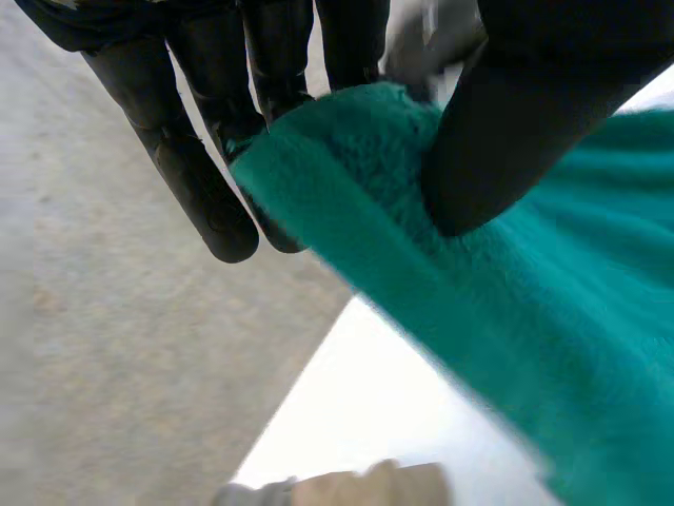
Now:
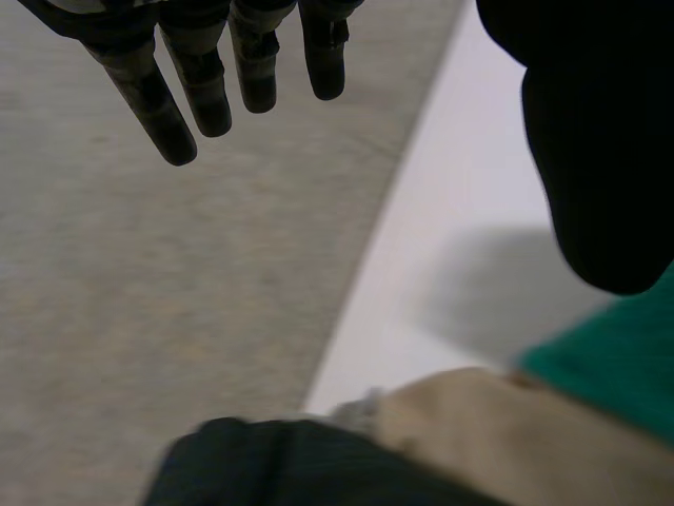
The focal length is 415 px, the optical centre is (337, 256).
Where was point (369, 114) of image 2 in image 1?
[339, 290]
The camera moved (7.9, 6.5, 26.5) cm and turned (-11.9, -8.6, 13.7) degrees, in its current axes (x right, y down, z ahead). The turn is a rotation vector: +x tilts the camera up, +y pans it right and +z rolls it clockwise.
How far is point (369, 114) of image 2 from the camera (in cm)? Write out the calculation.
Same point in image 1: (339, 290)
Lens distortion: small
Corrected for the turn = (339, 290) rotated by (11.9, 8.6, -13.7) degrees = (399, 195)
Parallax in y = 195 − 114 = 81 px
Pixels from centre = 195 − 256 = -61 px
Depth = (focal length × move down − pixels from centre × move ahead) / parallax = (415 × 6.5 − (-61) × 26.5) / 81 = (2697.5 − (-1616.5)) / 81 = 4314 / 81 = 53.3 cm
